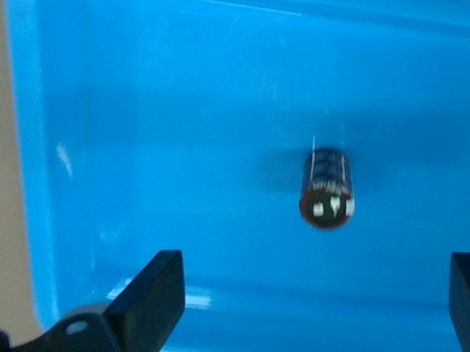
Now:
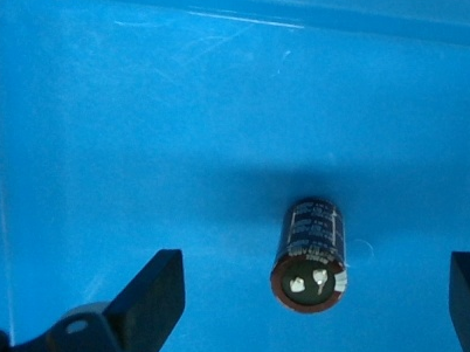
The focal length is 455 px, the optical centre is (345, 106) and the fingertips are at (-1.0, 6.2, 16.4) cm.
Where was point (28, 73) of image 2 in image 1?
[112, 48]
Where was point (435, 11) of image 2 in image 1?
[421, 11]
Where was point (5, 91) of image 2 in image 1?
[93, 62]
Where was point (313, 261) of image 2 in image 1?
[331, 193]
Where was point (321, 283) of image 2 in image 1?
[336, 208]
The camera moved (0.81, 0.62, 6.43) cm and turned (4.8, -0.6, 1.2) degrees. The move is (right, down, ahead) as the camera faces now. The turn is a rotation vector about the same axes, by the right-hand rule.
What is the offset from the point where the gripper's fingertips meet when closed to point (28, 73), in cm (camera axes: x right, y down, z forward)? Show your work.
Same point in image 1: (112, 48)
Lens distortion: small
Without the rotation = (112, 48) rotated by (-4.8, 0.6, -1.2) degrees = (119, 91)
Parallax in x = 119 − 28 = 91 px
Pixels from centre = 119 − 345 = -226 px
Depth = (focal length × move right − pixels from centre × move ahead) / parallax = (455 × 0.81 − (-226) × 6.43) / 91 = (368.55 − (-1453.18)) / 91 = 1821.73 / 91 = 20.0 cm
Right of the camera ≈ -14.1 cm
Down from the camera ≈ -1.5 cm
Offset = (right, down, depth) − fingertips = (-14.1, -1.5, 20.0) − (-1.0, 6.2, 16.4) = (-13.1, -7.7, 3.6) cm
Would the fingertips close on that exact spot? no
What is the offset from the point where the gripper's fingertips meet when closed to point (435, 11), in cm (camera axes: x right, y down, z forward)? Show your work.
Same point in image 1: (421, 11)
Lens distortion: small
Without the rotation = (421, 11) rotated by (-4.8, 0.6, -1.2) degrees = (423, 48)
Parallax in y = 48 − 11 = 37 px
Pixels from centre = 48 − 106 = -58 px
Depth = (focal length × move down − pixels from centre × move ahead) / parallax = (455 × 0.62 − (-58) × 6.43) / 37 = (282.1 − (-372.94)) / 37 = 655.04 / 37 = 17.7 cm
Right of the camera = (x − centre x) × depth / focal length = (435 − 345) × 17.7 / 455 = 3.5 cm
Down from the camera = (y − centre y) × depth / focal length = (11 − 106) × 17.7 / 455 = -3.7 cm
Offset = (right, down, depth) − fingertips = (3.5, -3.7, 17.7) − (-1.0, 6.2, 16.4) = (4.5, -9.9, 1.3) cm
Would the fingertips close on that exact spot? no
